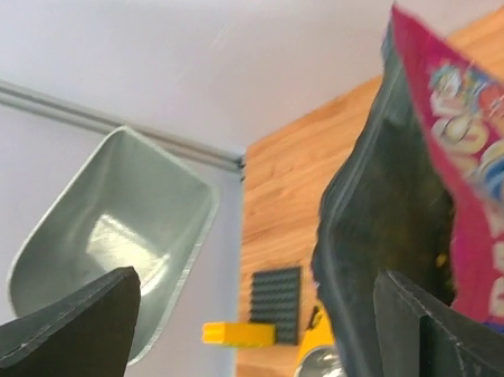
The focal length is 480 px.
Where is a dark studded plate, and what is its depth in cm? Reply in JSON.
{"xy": [276, 303], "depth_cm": 82.2}
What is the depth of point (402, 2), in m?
0.586
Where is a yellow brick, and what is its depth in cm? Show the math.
Position in the image: (240, 334)
Edges: (202, 334), (275, 334)
Apparent size = 275 - 202 = 73 px
Actual size ≈ 12.2 cm
Depth = focal length * actual size / apparent size = 480 * 12.2 / 73 = 80.2 cm
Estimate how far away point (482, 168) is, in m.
0.294
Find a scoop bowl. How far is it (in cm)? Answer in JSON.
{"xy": [113, 226], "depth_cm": 24.0}
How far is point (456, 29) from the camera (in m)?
0.629
